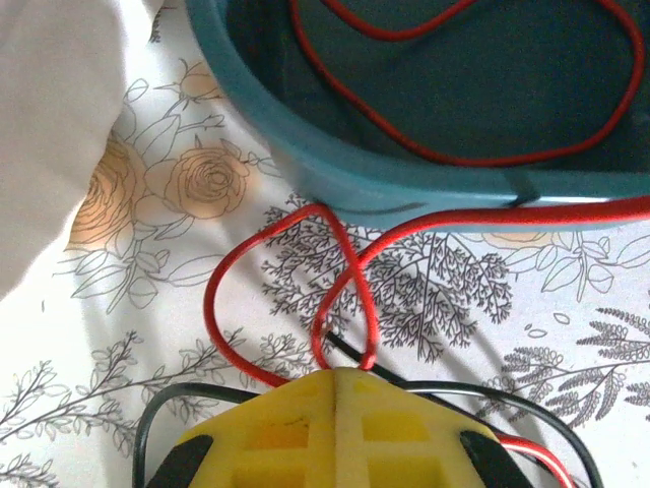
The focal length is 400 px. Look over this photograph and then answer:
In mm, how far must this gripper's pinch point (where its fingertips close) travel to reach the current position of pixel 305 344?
31

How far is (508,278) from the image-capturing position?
132mm

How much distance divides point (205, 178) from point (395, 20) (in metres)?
0.094

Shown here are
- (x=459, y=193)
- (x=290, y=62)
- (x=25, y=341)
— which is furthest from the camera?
(x=290, y=62)

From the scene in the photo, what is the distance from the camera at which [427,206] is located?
79 millimetres

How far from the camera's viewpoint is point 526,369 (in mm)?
125

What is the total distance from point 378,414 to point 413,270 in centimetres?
6.6

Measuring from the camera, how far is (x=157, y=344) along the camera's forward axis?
121mm

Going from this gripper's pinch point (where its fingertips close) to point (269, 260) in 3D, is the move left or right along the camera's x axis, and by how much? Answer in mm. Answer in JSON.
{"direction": "left", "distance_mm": 21}

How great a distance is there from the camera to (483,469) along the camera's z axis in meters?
0.055

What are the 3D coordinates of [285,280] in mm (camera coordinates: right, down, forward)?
(-14, 11, 128)

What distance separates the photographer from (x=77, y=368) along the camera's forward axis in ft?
0.389

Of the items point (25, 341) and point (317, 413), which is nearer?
point (317, 413)

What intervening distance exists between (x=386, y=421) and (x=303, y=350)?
0.054 metres

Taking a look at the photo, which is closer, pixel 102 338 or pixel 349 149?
pixel 349 149

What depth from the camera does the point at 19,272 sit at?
0.102 metres

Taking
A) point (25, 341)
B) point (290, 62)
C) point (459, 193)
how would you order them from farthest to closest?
point (290, 62) > point (25, 341) > point (459, 193)

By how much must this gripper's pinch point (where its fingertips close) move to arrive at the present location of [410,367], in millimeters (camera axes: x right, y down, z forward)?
(24, 4, 30)

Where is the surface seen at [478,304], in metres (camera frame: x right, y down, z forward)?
(0.049, 0.020, 0.129)

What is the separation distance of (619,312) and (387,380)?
0.082 m

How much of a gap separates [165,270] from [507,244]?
11.4 cm

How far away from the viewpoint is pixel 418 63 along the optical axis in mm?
146

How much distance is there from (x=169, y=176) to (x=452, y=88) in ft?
0.347

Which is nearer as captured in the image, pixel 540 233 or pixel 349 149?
pixel 349 149

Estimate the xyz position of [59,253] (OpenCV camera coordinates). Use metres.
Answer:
(-0.082, 0.003, 0.119)

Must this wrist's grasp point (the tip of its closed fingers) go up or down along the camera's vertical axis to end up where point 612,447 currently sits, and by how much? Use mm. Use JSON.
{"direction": "down", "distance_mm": 28}

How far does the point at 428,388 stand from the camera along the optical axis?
0.122 meters
